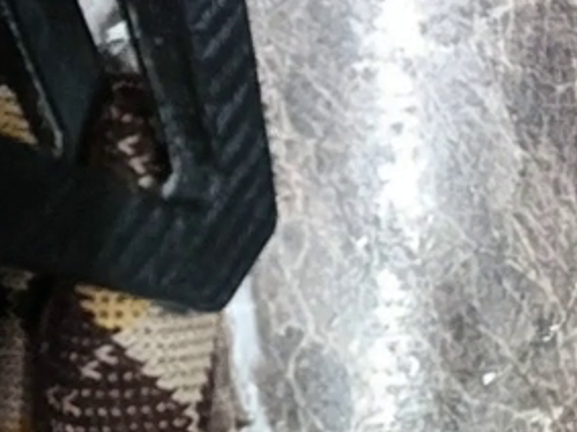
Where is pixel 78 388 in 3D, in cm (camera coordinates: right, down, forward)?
(-2.5, 2.1, 8.1)

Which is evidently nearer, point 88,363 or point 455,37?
point 88,363

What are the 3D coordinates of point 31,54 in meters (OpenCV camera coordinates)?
(-0.032, -0.021, 0.083)

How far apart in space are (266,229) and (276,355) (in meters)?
0.03

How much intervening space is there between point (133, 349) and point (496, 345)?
62mm

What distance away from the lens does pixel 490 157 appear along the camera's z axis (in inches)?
4.49

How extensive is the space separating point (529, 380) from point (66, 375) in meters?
0.08

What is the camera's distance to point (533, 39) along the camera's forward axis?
0.12 metres

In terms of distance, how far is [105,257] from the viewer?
0.224 ft

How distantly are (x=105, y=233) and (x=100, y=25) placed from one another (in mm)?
52

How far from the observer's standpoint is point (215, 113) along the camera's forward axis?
2.88 inches

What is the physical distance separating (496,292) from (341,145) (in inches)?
1.41

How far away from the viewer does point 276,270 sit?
0.11 metres

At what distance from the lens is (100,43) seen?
0.11 m

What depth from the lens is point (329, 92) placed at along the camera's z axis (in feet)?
0.36

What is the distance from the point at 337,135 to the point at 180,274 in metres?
0.04

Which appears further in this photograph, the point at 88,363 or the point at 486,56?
the point at 486,56

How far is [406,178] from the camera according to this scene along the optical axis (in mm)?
112

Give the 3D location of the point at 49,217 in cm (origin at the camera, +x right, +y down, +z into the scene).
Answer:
(-2.1, 0.0, 6.0)

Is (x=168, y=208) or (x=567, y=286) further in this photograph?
(x=567, y=286)

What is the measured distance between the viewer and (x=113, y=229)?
0.07 metres
